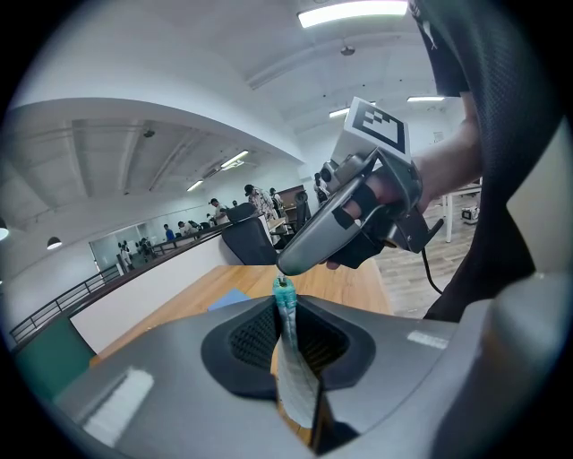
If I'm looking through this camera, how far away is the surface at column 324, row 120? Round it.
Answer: It's about 3.5 m away.
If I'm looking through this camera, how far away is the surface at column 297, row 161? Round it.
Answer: It's about 3.9 m away.
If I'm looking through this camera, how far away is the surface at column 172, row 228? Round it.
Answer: It's about 4.4 m away.
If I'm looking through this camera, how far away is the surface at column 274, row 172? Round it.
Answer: It's about 4.6 m away.
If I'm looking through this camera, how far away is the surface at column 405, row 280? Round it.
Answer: It's about 1.1 m away.
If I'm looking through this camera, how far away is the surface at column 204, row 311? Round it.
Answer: It's about 0.5 m away.
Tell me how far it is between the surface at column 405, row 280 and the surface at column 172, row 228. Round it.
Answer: The distance is about 6.7 m.
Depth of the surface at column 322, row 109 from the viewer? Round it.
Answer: I'd say 3.0 m.
